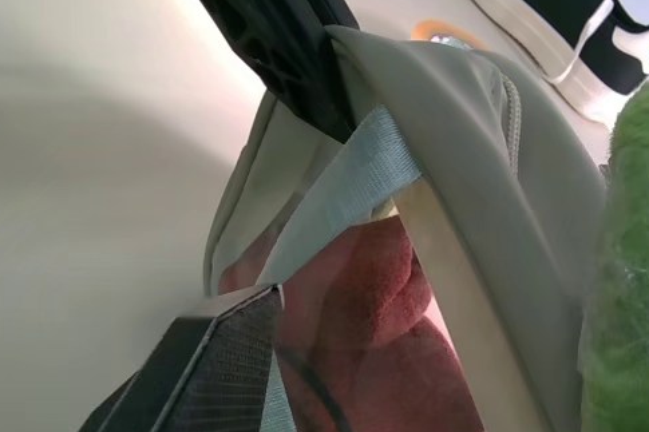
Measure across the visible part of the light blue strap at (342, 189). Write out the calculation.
True size: about 4.2 cm
Endpoints: (270, 252), (402, 138)
Size in pixels = sqrt((402 - 270)^2 + (252 - 138)^2) = 174 px
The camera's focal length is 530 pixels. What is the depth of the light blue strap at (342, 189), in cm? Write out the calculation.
Depth = focal length * true size / size in pixels = 530 * 4.2 / 174 = 12.8 cm
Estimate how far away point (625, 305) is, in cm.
7.5
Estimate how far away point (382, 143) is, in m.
0.120
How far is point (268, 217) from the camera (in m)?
0.173
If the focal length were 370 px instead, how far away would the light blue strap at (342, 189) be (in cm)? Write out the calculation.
Depth = focal length * true size / size in pixels = 370 * 4.2 / 174 = 8.9 cm
